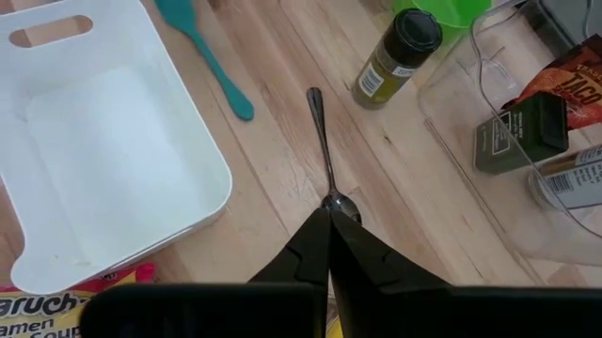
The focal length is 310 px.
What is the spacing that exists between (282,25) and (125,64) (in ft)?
0.57

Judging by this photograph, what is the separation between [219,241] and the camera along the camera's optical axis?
0.28 meters

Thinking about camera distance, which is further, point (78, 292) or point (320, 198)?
point (320, 198)

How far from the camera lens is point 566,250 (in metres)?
0.29

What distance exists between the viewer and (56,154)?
26.9cm

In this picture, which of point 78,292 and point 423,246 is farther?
point 423,246

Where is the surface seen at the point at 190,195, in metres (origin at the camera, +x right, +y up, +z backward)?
(-0.102, -0.024, -0.281)

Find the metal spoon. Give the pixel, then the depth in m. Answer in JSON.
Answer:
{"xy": [324, 155], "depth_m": 0.319}

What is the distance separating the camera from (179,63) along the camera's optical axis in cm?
32.0

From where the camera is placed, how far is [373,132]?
0.34 metres

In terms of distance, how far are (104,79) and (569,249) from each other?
1.563ft

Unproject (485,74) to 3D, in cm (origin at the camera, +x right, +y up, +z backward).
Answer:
(24.1, 12.4, -39.4)

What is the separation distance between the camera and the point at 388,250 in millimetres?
72

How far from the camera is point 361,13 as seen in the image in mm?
384

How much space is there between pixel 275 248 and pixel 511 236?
0.859ft

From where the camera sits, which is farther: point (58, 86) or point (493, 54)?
point (493, 54)

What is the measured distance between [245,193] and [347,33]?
0.766 feet

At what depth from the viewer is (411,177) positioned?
1.088ft
